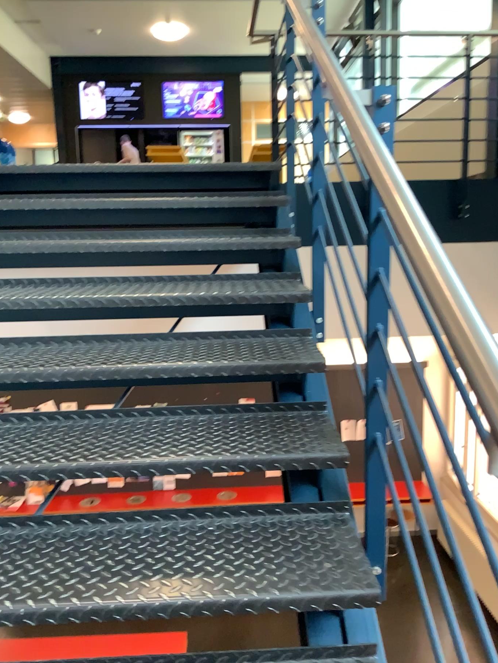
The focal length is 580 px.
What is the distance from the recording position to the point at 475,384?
560 millimetres

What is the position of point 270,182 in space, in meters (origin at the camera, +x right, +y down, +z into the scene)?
(0.10, -0.69, 2.69)

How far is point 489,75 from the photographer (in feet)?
13.7

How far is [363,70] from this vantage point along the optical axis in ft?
12.2

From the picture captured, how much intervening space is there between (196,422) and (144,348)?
298mm

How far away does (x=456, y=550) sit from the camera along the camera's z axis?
0.95m

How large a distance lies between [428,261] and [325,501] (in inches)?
40.2

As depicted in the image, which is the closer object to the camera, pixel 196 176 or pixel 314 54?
pixel 314 54

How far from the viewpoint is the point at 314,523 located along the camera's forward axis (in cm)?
142

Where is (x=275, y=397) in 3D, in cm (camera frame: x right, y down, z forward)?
(8, 20, 180)

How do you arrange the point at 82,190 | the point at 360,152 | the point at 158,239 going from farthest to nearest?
the point at 82,190 → the point at 158,239 → the point at 360,152

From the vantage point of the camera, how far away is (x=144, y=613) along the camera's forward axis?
1156 millimetres

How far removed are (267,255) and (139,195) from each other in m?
0.80

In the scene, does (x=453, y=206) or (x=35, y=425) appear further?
(x=453, y=206)

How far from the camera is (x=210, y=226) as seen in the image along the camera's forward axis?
250 cm

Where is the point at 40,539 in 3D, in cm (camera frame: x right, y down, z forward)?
(-48, 48, 136)

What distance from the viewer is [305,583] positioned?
3.89 feet

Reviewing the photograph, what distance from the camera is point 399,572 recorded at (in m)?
1.41

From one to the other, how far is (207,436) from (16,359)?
612 millimetres

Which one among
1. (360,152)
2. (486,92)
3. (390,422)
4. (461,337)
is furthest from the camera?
(486,92)

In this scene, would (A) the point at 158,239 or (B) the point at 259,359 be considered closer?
(B) the point at 259,359

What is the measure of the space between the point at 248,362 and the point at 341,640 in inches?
30.2

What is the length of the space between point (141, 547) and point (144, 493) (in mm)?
191
